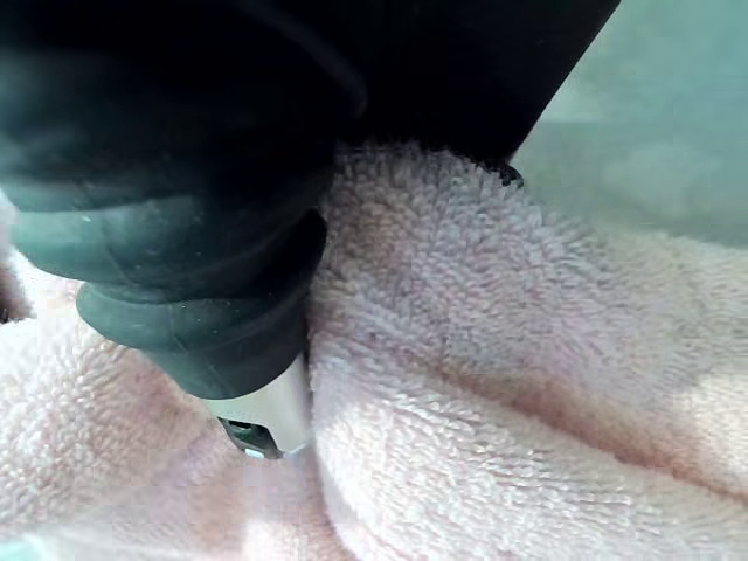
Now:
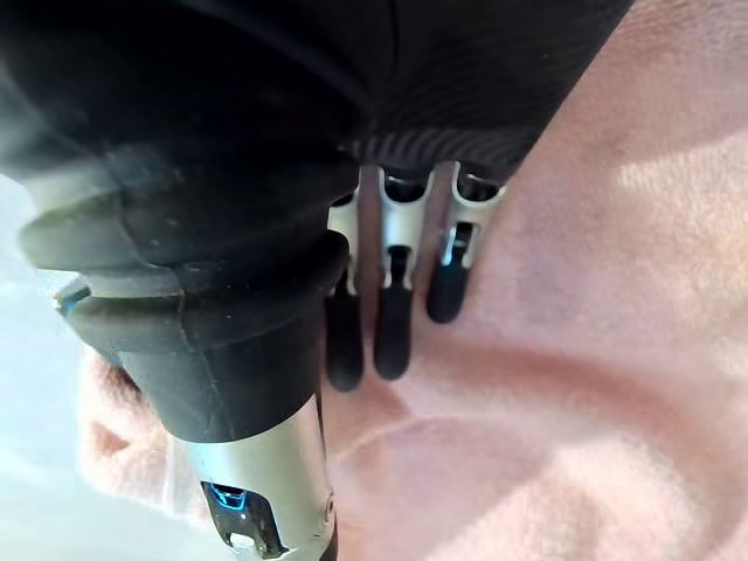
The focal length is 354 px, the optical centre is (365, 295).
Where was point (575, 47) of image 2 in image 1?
on the gripper
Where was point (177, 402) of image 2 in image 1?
on the gripper
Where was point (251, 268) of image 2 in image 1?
on the gripper
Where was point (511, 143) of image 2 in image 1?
on the gripper
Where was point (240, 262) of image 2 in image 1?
on the gripper
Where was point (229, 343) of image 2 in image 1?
on the gripper
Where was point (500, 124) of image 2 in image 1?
on the gripper
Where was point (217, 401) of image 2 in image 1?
on the gripper
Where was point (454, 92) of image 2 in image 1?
on the gripper
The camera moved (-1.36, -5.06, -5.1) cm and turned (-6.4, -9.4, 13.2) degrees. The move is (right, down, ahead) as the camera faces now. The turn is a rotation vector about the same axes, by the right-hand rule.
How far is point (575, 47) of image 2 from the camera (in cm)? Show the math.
In image 1: it moves with the camera, so can't triangulate
Estimated depth ~ 6.1 cm
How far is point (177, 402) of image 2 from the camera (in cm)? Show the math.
In image 1: it moves with the camera, so can't triangulate
Estimated depth ~ 7.0 cm
